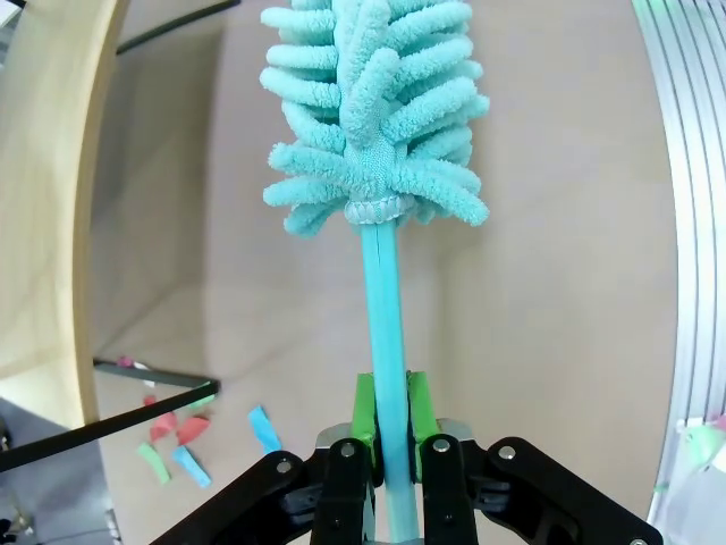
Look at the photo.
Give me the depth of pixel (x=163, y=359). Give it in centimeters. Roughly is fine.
approx. 38cm
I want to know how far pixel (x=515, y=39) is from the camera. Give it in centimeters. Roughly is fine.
approx. 30cm
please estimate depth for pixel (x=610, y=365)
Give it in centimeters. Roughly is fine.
approx. 28cm
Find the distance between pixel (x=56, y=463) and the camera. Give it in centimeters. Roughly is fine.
approx. 171cm
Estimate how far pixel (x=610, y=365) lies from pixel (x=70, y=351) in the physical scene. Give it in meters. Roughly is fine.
approx. 0.38m
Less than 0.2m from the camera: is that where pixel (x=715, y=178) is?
no
